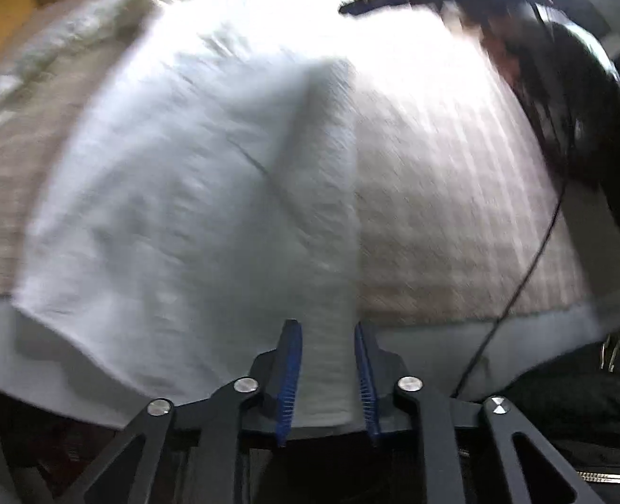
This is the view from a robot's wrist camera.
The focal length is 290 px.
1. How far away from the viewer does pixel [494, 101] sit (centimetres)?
30.2 centimetres
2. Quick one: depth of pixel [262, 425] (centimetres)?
6.6 centimetres
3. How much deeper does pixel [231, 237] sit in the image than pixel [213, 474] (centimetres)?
14.4 centimetres
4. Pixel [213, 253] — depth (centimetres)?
18.2 centimetres
